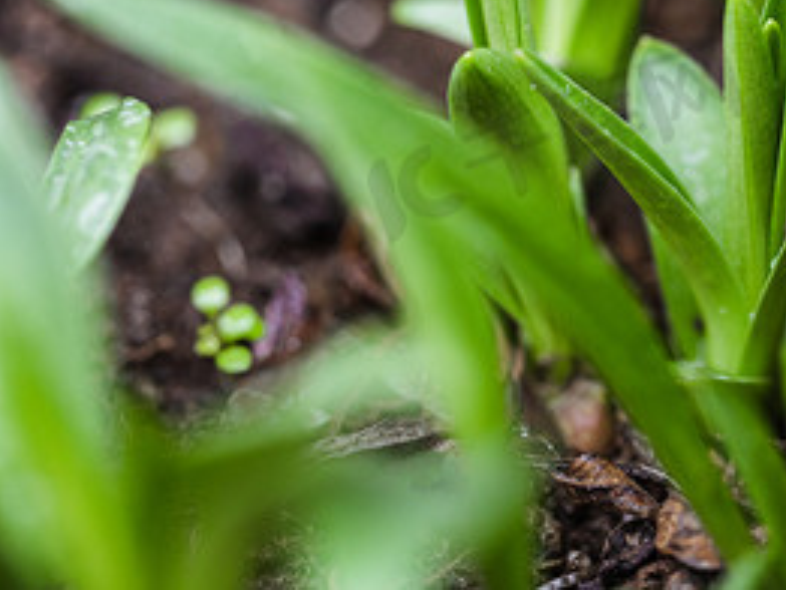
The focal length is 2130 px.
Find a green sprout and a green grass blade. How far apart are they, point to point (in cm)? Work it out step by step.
Green sprout: at (224, 326), depth ≈ 31.4 cm
Green grass blade: at (368, 173), depth ≈ 23.0 cm
Offset across the image ≈ 3.7 cm
Depth offset = 31.4 - 23.0 = 8.4 cm
Distance = √(offset across the image² + depth offset²) = √(3.7² + 8.4²) = 9.2 cm
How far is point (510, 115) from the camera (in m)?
0.27
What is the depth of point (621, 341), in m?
0.24
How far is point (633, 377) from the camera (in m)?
0.25
